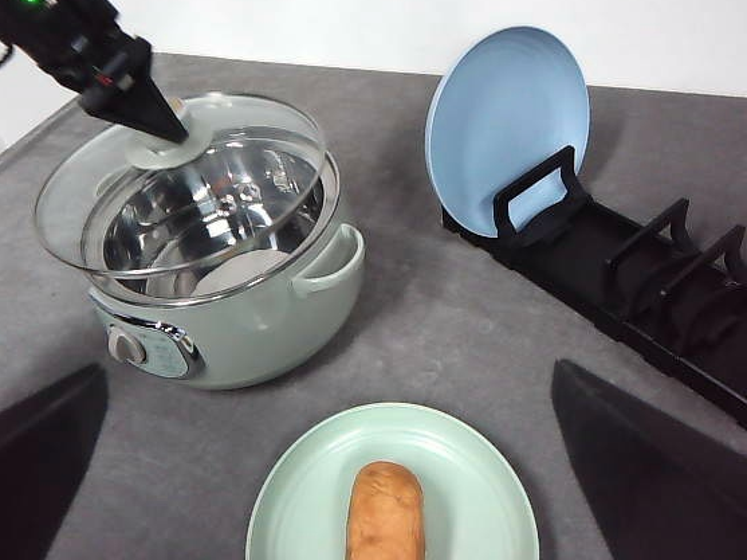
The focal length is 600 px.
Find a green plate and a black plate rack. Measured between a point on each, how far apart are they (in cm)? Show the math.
Green plate: at (480, 519), depth ≈ 43.4 cm
Black plate rack: at (668, 297), depth ≈ 46.3 cm
Gap in the image plane ≈ 21.5 cm
Depth gap = 46.3 - 43.4 = 2.9 cm
Total distance = √(gap in the image plane² + depth gap²) = √(21.5² + 2.9²) = 21.7 cm
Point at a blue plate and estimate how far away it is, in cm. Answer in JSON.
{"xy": [510, 104], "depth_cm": 60.0}
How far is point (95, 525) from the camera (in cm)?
49.2
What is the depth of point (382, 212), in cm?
69.4
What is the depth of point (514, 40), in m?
0.568
